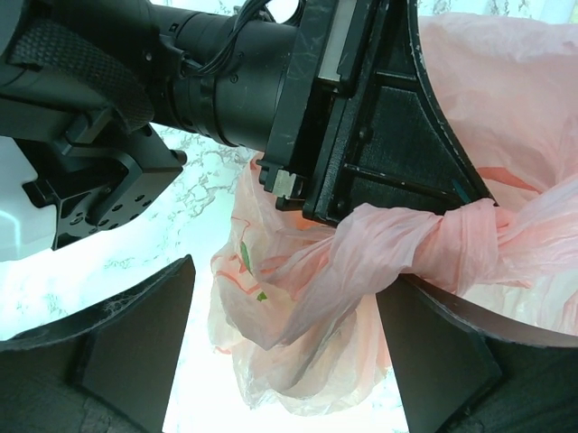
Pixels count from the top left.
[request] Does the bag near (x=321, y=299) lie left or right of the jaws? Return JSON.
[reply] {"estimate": "right"}
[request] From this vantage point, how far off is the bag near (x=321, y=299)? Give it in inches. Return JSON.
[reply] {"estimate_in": 5.2}
